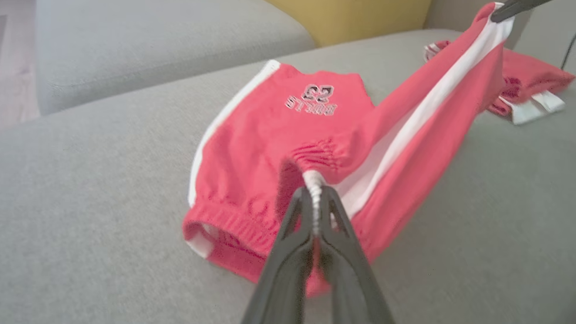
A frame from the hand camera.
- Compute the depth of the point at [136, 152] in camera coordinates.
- 29.9 centimeters
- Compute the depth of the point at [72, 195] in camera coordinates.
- 26.0 centimeters
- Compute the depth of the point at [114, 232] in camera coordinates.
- 23.2 centimeters
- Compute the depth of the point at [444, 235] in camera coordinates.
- 23.4 centimeters
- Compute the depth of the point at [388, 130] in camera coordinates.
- 14.5 centimeters
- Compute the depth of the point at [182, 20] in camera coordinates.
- 61.4 centimeters
